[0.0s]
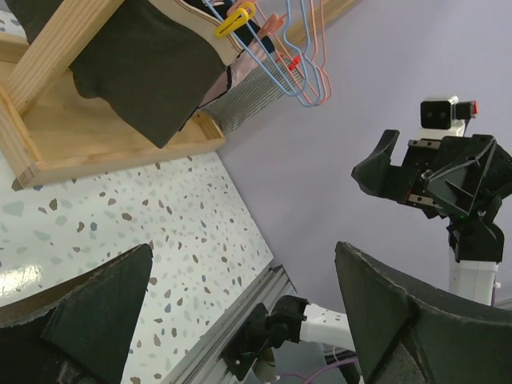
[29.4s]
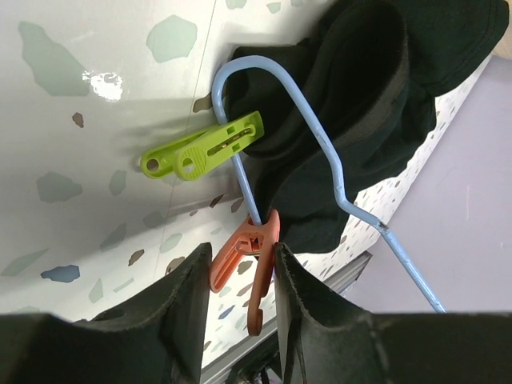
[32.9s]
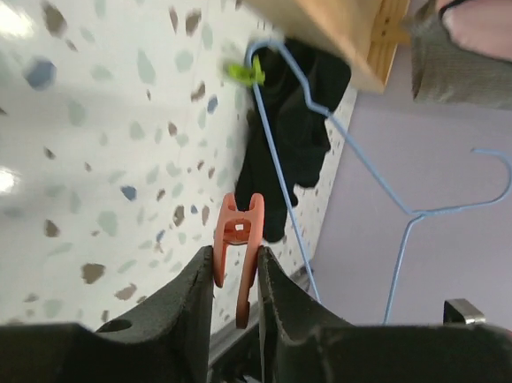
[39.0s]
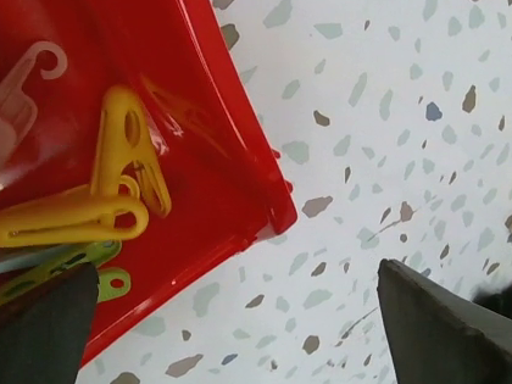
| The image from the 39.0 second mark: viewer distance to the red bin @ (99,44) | 173 millimetres. |
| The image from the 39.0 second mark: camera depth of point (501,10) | 304 millimetres. |
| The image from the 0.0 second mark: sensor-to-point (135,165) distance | 647 millimetres. |
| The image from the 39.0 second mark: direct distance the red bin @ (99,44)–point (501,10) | 262 millimetres. |
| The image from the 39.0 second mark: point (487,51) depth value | 312 millimetres. |
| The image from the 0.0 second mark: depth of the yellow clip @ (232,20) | 379 millimetres. |
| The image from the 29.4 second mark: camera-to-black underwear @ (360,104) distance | 140 millimetres. |
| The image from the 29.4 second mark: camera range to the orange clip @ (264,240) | 148 millimetres. |
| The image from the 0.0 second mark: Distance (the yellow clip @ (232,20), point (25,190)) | 379 millimetres. |
